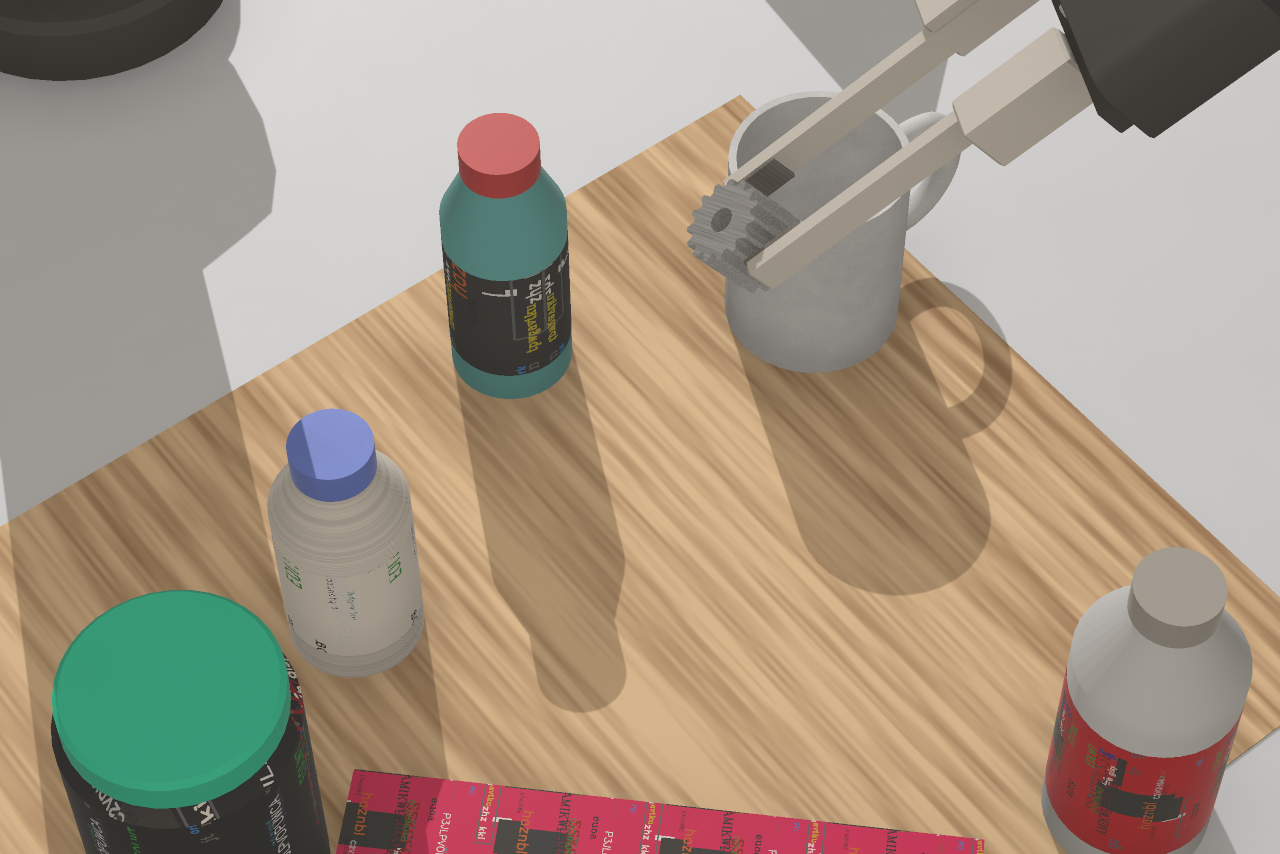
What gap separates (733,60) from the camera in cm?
127.8

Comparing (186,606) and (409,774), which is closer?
(186,606)

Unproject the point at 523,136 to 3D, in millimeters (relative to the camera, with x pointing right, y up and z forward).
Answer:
(-42, 105, 1088)

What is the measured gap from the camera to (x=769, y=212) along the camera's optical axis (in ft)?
3.023

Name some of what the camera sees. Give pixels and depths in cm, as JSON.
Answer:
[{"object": "jar", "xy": [185, 733], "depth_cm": 93.7}, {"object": "bottle", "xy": [1147, 712], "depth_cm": 96.5}]

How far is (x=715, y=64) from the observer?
1.276 meters

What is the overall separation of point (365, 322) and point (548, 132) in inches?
4.87

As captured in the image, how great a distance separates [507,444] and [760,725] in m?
0.157

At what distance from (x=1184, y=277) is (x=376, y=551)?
367 mm

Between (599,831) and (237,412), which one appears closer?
(599,831)

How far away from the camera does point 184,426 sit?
1.164 meters

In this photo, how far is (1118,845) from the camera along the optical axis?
3.374 feet

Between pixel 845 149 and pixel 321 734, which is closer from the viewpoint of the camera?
pixel 321 734

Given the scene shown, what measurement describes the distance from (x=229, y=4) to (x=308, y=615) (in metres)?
0.345

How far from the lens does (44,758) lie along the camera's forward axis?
1076 mm

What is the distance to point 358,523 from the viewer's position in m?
1.030

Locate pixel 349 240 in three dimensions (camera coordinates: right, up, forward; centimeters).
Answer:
(-11.8, 7.6, 122.0)

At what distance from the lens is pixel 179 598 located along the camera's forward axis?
96.7 cm
